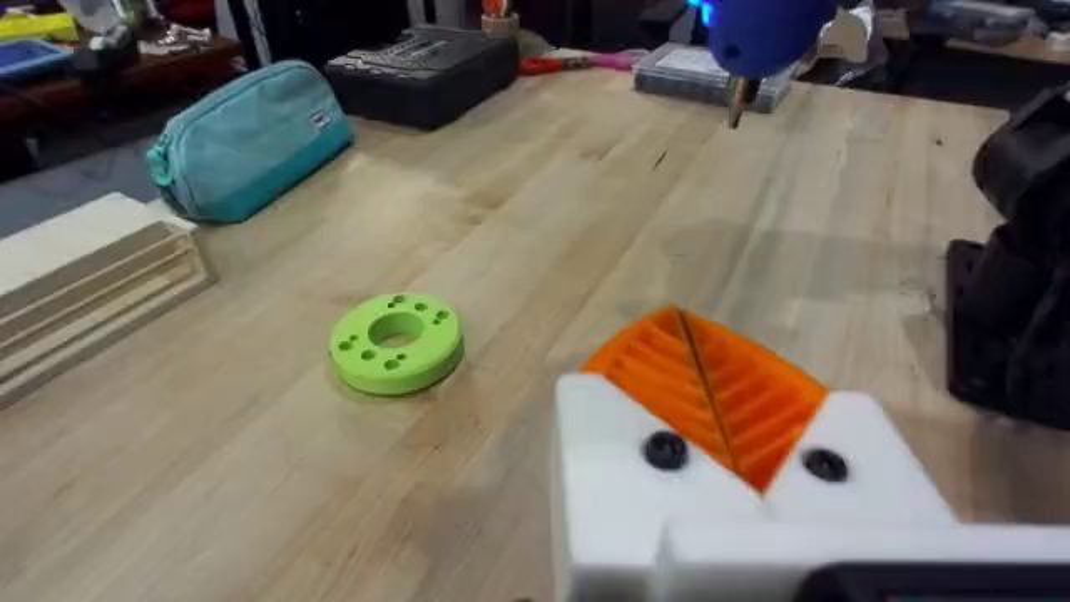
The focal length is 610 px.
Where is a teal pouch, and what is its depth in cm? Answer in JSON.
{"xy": [239, 147], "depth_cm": 57.1}
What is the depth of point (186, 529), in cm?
32.1
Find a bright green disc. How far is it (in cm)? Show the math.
Position in the image: (395, 336)
Edges: (330, 343), (462, 343)
Size in the image = 462 - 330 = 132 px
Actual size ≈ 8.8 cm
Distance = focal length * actual size / size in the image = 610 * 8.8 / 132 = 40.7 cm
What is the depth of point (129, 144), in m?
1.392
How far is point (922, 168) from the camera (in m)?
0.652
